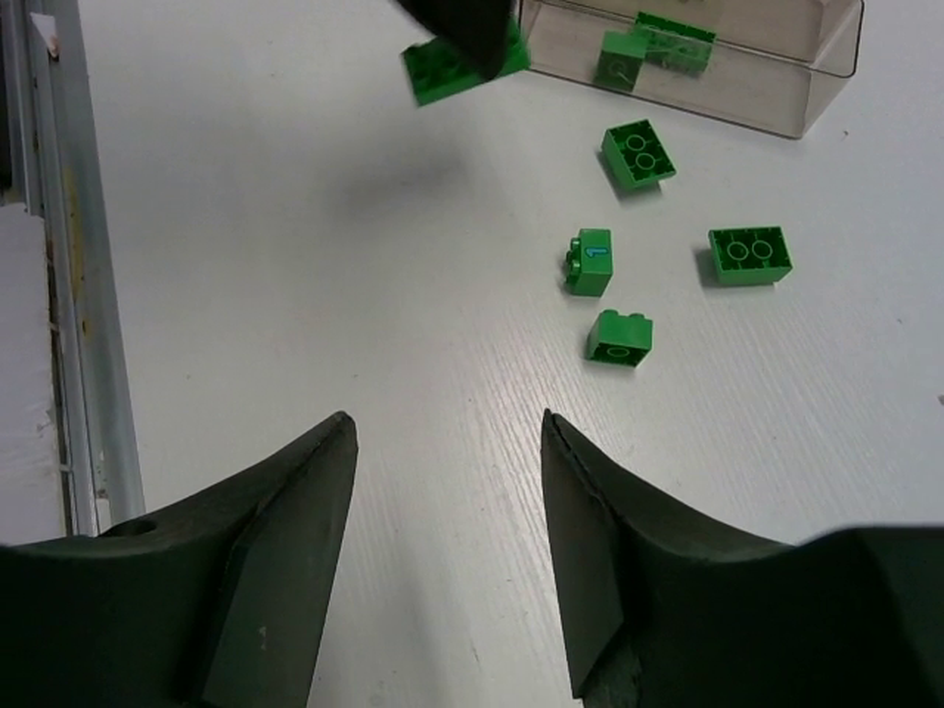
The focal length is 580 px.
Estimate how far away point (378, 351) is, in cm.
36.3
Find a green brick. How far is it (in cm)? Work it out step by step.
Pixel: (752, 257)
Edge pixels: (714, 259), (788, 253)
Span in the image = √((788 - 714)² + (259 - 253)²) = 74 px
Physical span ≈ 4.7 cm
Depth = focal length · physical span / span in the image = 580 · 4.7 / 74 = 36.8 cm
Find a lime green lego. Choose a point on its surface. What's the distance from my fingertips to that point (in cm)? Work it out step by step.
Where the fingertips would meet: pixel (448, 427), depth ≈ 14.9 cm
Lime green lego: pixel (587, 261), depth ≈ 35.2 cm
Forward = object depth - fingertip depth = 35.2 - 14.9 = 20.3 cm
Right of the fingertips ≈ 7.6 cm
Down from the fingertips ≈ -7.8 cm
Distance = √(forward² + right² + down²) = √(20.3² + 7.6² + (-7.8)²) = 23.0 cm
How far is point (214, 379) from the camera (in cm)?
35.5
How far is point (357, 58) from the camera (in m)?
0.445
